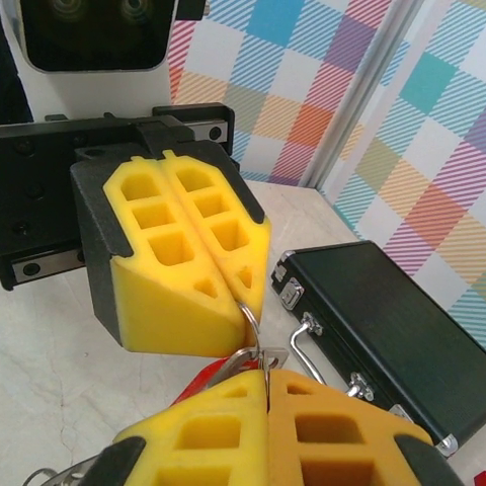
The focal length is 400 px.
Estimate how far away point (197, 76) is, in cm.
69.3
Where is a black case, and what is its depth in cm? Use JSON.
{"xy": [398, 335], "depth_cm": 48.7}
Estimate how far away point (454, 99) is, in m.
0.684
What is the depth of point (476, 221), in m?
0.644
